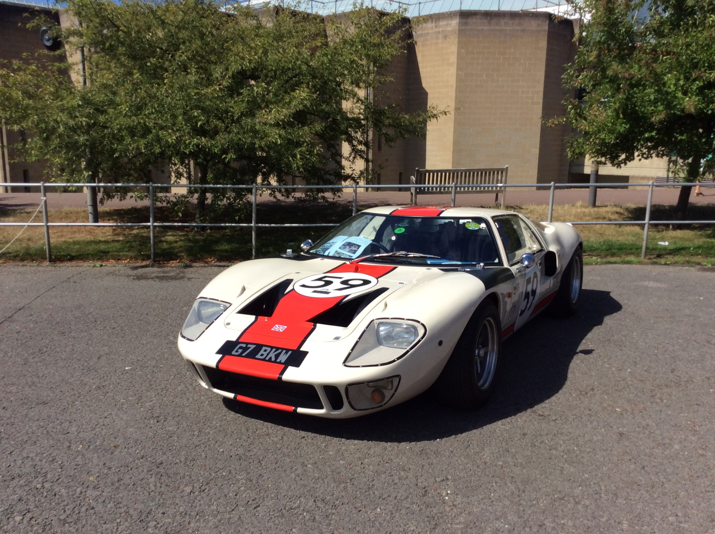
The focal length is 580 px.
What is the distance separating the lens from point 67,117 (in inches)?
360

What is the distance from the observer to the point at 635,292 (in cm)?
757

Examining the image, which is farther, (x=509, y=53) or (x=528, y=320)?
(x=509, y=53)

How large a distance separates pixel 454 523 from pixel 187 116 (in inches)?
307

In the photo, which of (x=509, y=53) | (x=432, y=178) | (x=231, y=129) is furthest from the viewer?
(x=509, y=53)

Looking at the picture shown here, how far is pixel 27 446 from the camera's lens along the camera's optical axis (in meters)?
3.47

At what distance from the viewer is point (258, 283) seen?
4.28 meters

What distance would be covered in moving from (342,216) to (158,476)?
10.8m

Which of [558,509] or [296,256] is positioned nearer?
[558,509]

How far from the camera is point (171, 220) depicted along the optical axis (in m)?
13.7

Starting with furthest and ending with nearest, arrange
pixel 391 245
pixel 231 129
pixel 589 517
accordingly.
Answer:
1. pixel 231 129
2. pixel 391 245
3. pixel 589 517

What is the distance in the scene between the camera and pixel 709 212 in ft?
48.2

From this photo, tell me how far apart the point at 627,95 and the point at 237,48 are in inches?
277

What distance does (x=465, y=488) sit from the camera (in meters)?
3.06

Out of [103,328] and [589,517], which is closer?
[589,517]

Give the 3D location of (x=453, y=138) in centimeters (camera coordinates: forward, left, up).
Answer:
(2316, -381, 511)

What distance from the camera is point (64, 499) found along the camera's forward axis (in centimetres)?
294

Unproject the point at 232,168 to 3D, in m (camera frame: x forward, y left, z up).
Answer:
(10.33, 2.22, 1.76)

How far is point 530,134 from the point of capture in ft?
76.8

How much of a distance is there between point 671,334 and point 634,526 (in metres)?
3.55

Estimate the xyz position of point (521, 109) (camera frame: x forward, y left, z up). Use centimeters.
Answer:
(2312, -653, 627)

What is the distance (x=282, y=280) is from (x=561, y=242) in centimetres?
332

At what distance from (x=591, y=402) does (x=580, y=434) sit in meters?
0.55
